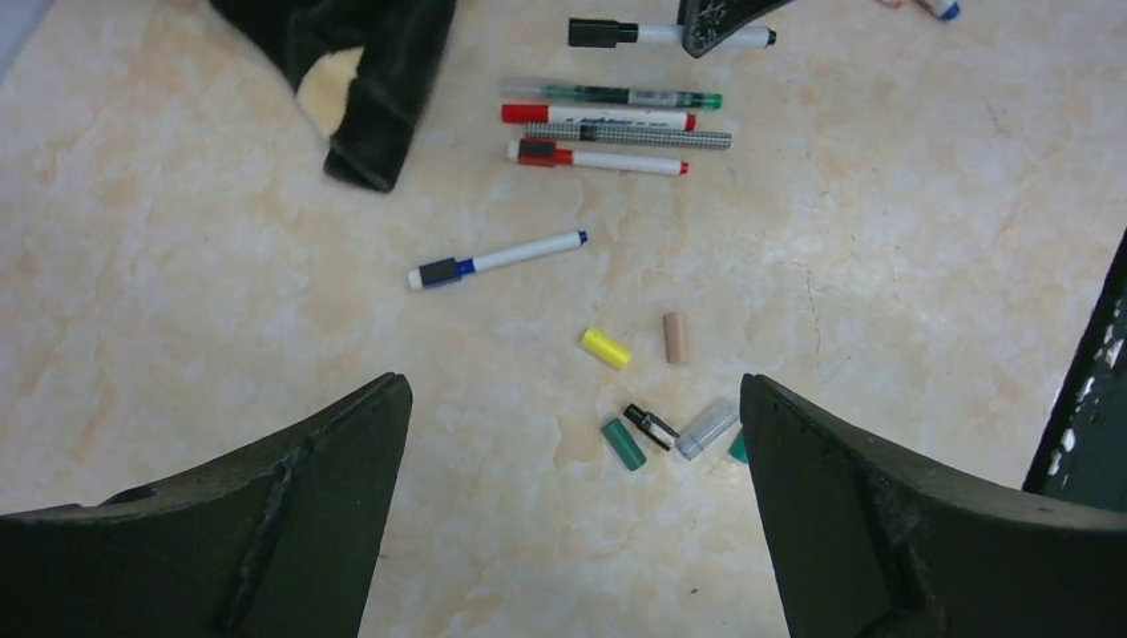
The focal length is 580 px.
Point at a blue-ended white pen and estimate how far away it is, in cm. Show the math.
Pixel: (440, 273)
Edges: (408, 280), (586, 236)
Size in the image = sqrt((586 - 408)**2 + (280 - 236)**2) = 183 px
Physical size ~ 11.1 cm
Depth = focal length * physical size / size in the image = 580 * 11.1 / 183 = 35.2 cm
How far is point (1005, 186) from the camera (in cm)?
35.4
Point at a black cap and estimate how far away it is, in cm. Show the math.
Pixel: (593, 33)
Edges: (569, 33), (637, 33)
Size in the image = 637 - 569 = 68 px
Physical size ~ 3.3 cm
Depth = focal length * physical size / size in the image = 580 * 3.3 / 68 = 28.1 cm
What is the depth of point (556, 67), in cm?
37.5
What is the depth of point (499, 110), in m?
0.372
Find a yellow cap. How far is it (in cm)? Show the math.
Pixel: (597, 342)
Edges: (584, 334), (626, 362)
Size in the image = sqrt((626 - 584)**2 + (362 - 334)**2) = 50 px
Physical size ~ 3.0 cm
Depth = focal length * physical size / size in the image = 580 * 3.0 / 50 = 34.8 cm
